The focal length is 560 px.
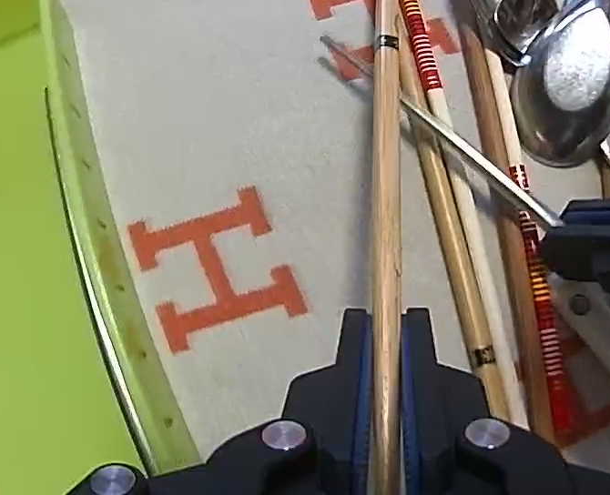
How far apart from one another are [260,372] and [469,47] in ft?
0.445

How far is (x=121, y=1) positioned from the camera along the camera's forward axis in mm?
203

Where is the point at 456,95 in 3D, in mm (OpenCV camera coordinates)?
(54, -54, 190)

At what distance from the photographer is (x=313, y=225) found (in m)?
0.181

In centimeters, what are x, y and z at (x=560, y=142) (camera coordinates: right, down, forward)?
(8.8, -3.5, 17.8)

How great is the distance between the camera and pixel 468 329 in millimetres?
169

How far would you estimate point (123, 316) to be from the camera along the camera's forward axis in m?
0.146

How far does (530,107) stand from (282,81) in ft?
0.290

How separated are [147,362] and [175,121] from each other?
8.3 cm

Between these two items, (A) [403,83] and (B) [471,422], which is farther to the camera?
(A) [403,83]

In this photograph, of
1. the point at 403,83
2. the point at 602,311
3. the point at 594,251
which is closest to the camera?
the point at 594,251

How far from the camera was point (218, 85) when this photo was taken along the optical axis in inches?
7.60

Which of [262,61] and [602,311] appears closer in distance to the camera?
[602,311]

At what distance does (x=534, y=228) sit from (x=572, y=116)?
42 mm

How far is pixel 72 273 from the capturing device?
0.581 ft

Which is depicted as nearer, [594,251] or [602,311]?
[594,251]

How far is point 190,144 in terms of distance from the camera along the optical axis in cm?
18.9

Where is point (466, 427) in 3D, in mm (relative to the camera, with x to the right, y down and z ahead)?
(24, 29, 82)

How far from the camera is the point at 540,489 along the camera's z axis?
67 millimetres

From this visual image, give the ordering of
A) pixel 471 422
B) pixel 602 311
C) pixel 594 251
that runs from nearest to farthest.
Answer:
pixel 471 422 < pixel 594 251 < pixel 602 311

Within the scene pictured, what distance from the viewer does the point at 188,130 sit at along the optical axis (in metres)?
0.190

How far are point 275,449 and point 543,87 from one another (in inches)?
6.07

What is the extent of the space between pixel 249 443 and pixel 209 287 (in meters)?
0.100
